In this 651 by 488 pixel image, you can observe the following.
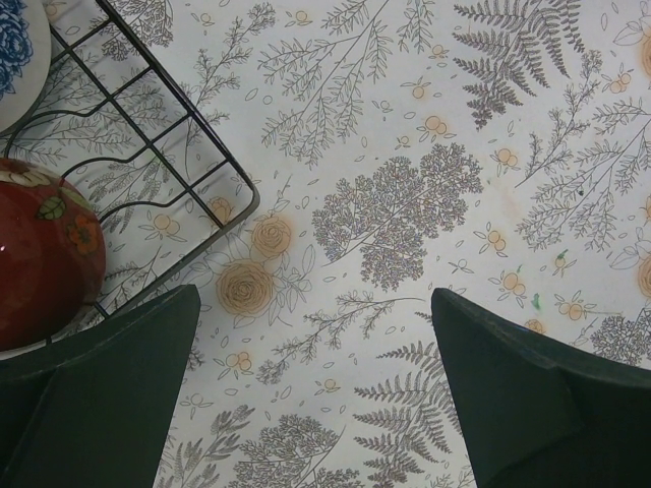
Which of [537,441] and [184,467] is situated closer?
[537,441]

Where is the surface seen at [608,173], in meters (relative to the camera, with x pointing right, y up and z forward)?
(0.226, 0.058, 0.305)

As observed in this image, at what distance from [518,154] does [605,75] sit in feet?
0.305

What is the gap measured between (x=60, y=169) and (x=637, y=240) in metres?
0.427

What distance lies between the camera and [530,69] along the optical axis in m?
0.293

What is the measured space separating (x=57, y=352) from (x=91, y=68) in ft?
0.787

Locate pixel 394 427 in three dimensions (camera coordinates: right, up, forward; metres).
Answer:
(0.057, -0.134, 0.296)

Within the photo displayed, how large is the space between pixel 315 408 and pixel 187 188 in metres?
0.177

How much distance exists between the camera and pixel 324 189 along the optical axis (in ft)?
0.920

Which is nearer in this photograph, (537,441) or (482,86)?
(537,441)

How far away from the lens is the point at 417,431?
0.980ft

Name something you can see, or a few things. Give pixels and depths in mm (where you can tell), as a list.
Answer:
- black wire rack (173, 112)
- red bowl (41, 249): 196 mm

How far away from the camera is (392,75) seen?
0.281 metres

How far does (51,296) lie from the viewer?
0.669 ft

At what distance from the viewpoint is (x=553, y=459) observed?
73 mm

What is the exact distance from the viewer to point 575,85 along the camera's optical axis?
0.977 feet

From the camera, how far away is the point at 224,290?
0.276m

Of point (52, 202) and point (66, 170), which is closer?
point (52, 202)
